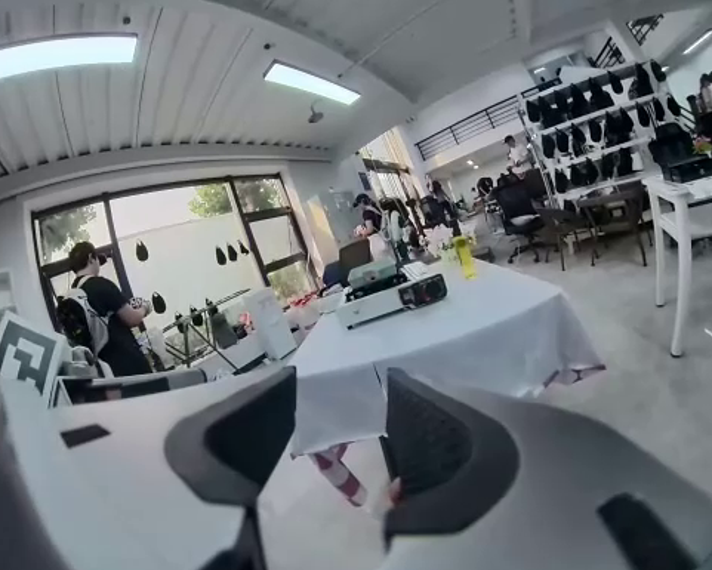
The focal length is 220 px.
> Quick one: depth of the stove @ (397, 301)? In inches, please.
26 in
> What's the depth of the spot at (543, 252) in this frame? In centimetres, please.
253 cm
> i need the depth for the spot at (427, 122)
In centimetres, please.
472 cm
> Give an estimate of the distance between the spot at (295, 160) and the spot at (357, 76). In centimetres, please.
184 cm
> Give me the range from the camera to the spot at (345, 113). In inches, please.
114 in
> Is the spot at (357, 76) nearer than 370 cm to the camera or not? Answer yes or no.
Yes
